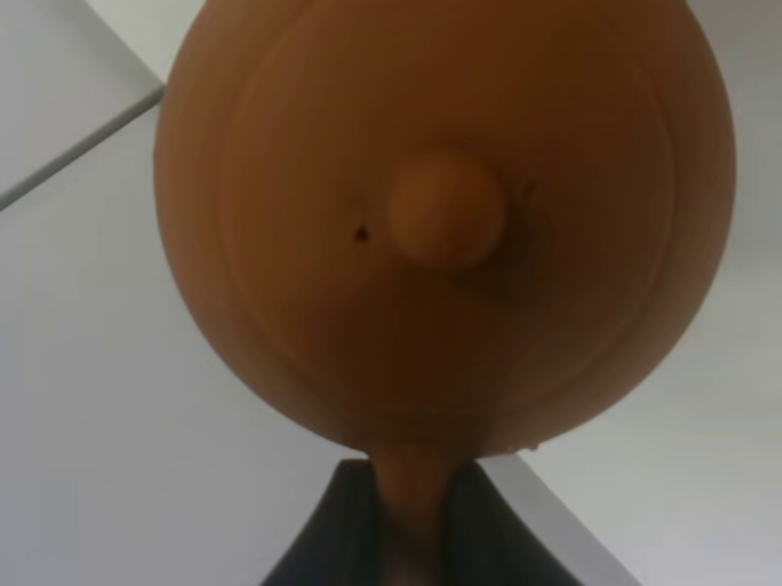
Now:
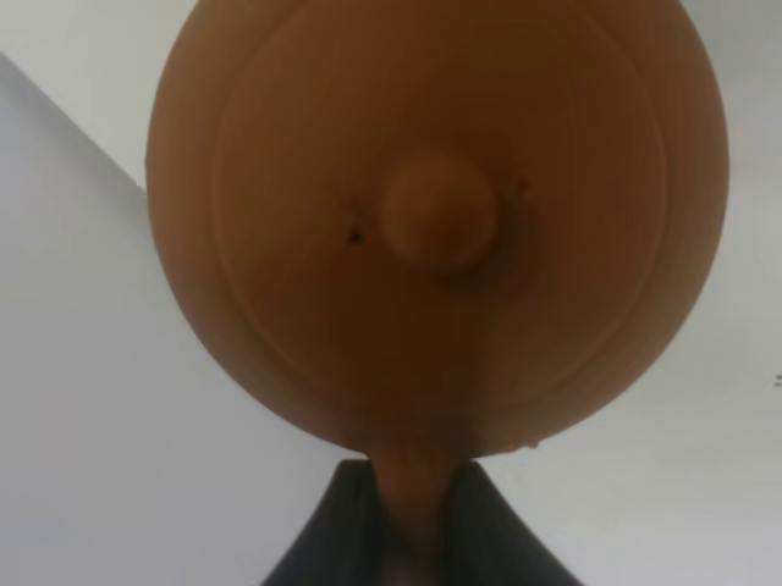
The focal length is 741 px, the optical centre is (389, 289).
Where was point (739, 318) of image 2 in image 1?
out of view
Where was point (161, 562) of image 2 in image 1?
out of view
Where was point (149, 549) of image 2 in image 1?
out of view
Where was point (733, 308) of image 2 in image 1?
out of view
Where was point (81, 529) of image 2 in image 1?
out of view
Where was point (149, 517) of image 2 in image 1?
out of view
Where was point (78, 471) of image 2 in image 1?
out of view
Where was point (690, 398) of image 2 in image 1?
out of view
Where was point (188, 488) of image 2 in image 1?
out of view
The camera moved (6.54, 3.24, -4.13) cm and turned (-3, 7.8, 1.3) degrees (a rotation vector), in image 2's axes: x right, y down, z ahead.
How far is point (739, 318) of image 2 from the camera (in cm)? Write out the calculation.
Match in image 1: out of view, so can't triangulate
Estimated depth ~ 24.3 cm
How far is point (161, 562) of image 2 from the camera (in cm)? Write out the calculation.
Match in image 1: out of view, so can't triangulate
Estimated depth ~ 38.8 cm
